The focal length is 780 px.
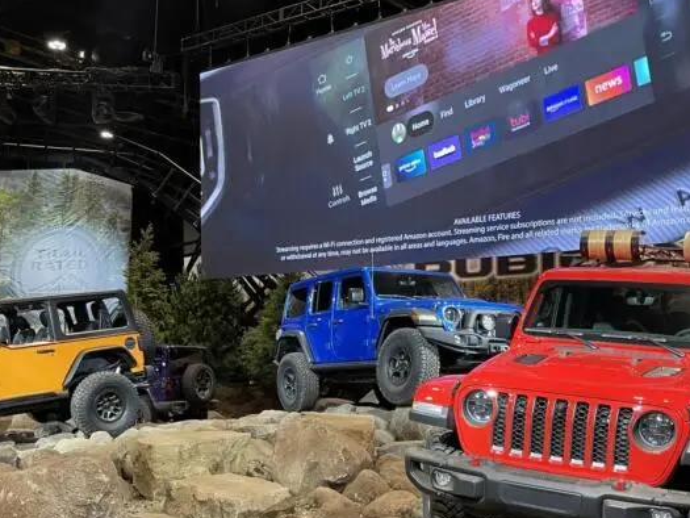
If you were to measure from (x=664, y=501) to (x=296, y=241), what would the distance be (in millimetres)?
7112

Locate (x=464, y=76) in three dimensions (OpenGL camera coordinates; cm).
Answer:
(129, 196, -874)

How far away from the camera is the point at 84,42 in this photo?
13.6 m

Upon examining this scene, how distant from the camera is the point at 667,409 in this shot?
3.30 m

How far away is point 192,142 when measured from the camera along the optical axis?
1767 cm

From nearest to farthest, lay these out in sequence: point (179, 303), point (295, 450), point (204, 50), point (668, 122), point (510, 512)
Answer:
point (510, 512)
point (295, 450)
point (668, 122)
point (204, 50)
point (179, 303)

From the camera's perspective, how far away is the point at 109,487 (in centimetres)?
504

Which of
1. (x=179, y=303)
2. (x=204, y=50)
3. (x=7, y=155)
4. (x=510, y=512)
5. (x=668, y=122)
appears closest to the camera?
(x=510, y=512)

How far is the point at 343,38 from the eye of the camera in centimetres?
979

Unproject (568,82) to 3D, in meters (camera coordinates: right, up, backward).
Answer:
(2.23, 1.75, -8.05)

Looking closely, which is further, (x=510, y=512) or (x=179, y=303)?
(x=179, y=303)

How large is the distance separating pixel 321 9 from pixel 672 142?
184 inches

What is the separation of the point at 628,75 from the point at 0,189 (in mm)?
11303

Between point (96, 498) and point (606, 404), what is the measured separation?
10.8 feet

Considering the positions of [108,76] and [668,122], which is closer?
[668,122]

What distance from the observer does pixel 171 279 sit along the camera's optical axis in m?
17.9

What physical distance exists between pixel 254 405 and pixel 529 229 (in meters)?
5.66

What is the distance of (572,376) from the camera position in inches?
142

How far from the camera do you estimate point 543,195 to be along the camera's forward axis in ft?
26.5

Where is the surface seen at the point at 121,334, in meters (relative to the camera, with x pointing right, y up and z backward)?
(-2.42, -0.82, -8.39)

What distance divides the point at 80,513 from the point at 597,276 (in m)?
3.48

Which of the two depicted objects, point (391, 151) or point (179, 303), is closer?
point (391, 151)

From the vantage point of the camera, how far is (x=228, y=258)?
10457 mm
